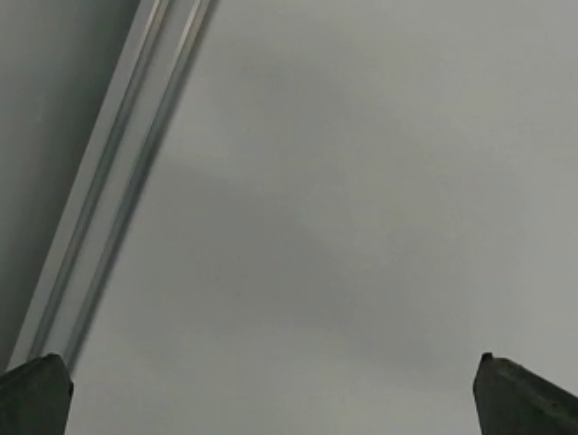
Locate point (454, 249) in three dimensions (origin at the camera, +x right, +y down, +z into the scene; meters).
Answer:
(0.065, 0.013, 0.267)

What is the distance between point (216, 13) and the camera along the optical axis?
30.1cm

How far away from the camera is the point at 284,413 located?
0.293 metres

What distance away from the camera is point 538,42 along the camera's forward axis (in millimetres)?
256

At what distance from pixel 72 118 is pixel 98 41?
0.048 m

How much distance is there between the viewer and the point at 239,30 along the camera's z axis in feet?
0.976

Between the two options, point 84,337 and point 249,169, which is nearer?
point 249,169

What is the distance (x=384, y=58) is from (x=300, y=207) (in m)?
0.068

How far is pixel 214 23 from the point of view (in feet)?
0.989

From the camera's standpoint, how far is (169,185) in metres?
0.311

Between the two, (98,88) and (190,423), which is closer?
(190,423)

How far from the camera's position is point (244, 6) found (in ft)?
0.973

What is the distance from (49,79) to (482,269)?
0.268 metres

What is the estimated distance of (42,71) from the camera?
39.1 cm

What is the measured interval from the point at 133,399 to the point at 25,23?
0.203 meters

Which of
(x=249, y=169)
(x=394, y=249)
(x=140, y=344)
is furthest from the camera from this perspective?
(x=140, y=344)

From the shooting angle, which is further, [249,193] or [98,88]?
[98,88]

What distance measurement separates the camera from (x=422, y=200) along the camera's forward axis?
10.67 inches

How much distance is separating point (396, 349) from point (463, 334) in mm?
28

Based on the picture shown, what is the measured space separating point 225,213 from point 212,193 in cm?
1.0

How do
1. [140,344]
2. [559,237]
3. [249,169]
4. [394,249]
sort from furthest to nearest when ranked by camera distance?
1. [140,344]
2. [249,169]
3. [394,249]
4. [559,237]

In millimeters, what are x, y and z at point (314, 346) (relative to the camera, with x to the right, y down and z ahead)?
(11, 55, 288)

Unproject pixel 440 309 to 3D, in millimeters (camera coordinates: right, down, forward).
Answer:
(60, 37, 269)
